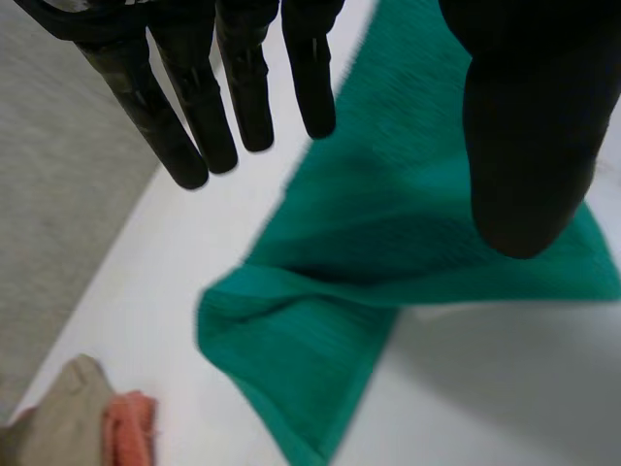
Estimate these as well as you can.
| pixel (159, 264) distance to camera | 473 mm. |
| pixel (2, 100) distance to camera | 544 mm. |
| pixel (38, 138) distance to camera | 576 mm. |
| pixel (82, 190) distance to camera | 625 mm. |
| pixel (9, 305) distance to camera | 588 mm. |
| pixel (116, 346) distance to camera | 442 mm. |
